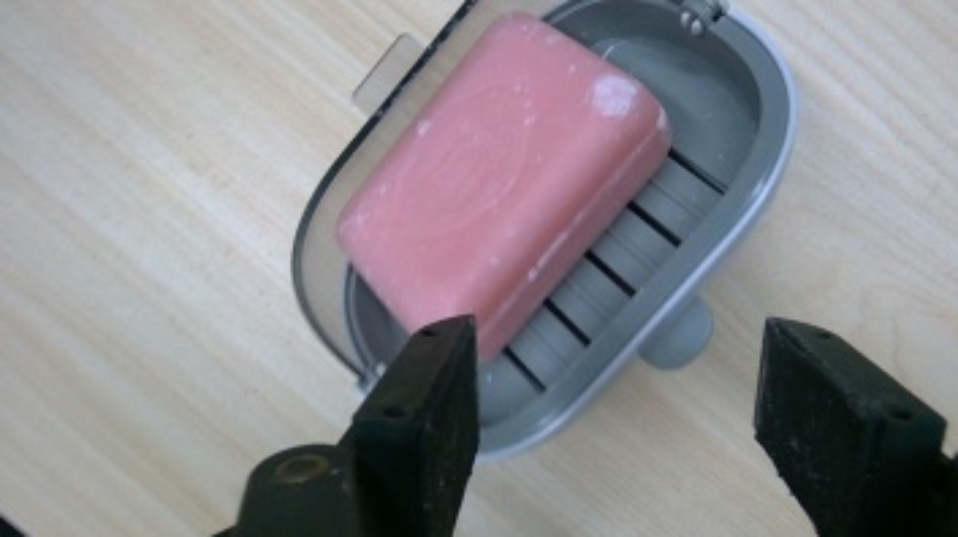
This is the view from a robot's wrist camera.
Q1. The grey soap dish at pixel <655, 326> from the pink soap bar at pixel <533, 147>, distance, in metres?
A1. 0.057

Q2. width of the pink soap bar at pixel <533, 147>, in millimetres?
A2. 60

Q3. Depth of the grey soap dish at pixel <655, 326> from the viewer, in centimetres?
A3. 15.5

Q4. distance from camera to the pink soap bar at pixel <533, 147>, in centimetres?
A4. 15.5

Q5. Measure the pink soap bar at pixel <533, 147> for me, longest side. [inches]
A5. 3.5

